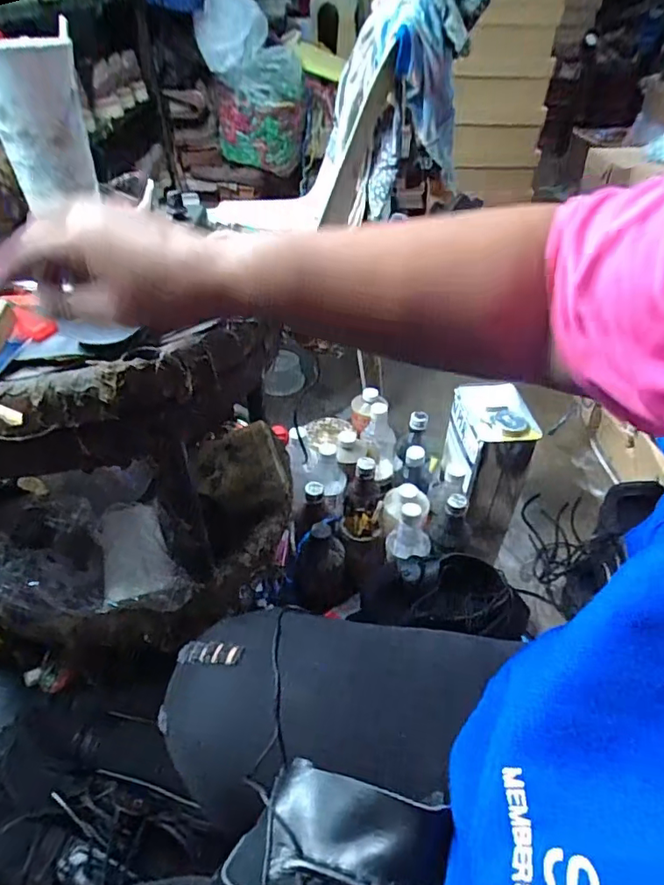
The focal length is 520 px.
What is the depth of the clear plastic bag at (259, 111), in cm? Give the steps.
Endpoints: (273, 45), (277, 176)
Real size: about 38.8 cm
Size in pixels = sqrt((277 - 273)^2 + (176 - 45)^2) = 131 px
Depth = focal length * real size / size in pixels = 520 * 38.8 / 131 = 154.0 cm
